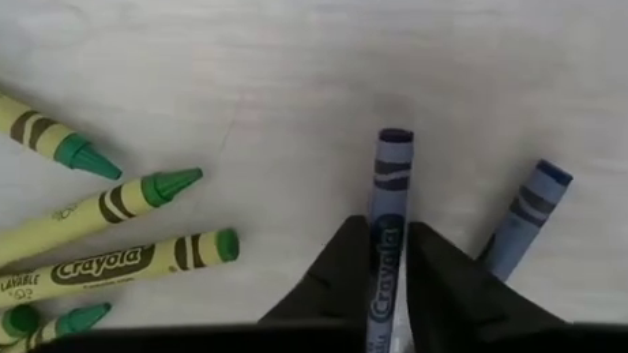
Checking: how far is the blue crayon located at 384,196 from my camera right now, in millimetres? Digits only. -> 92
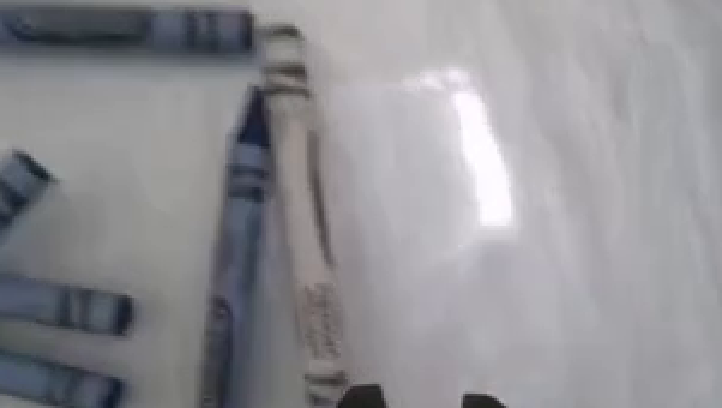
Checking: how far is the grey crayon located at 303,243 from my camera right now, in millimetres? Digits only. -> 152
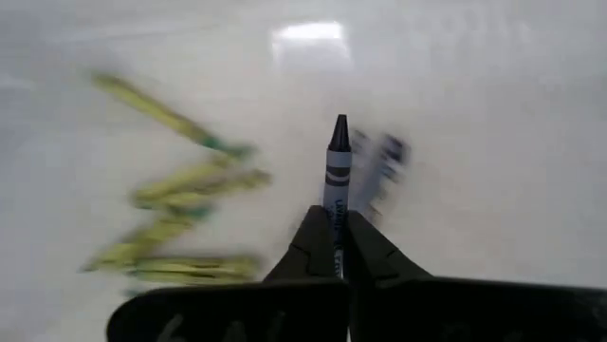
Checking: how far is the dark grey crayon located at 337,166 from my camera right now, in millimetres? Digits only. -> 100
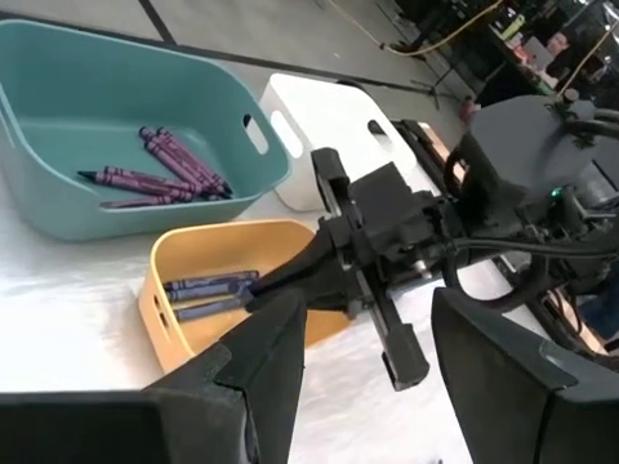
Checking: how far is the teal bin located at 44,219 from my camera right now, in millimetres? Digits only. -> 279
